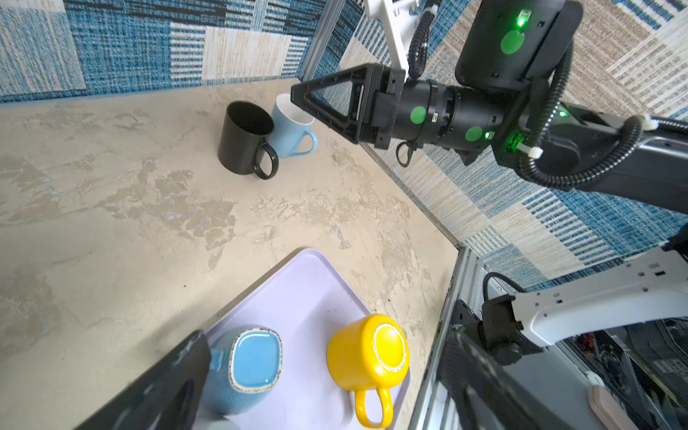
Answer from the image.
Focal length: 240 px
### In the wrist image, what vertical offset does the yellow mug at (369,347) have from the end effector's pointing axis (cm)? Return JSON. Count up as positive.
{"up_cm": -18.5}

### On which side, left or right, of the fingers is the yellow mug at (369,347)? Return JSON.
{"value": "right"}

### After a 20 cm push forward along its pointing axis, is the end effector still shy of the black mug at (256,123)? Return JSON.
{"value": true}

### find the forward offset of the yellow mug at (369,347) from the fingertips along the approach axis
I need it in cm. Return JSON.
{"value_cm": 12.8}

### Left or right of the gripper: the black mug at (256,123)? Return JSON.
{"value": "left"}

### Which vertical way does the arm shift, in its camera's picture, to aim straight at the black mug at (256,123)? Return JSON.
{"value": "up"}

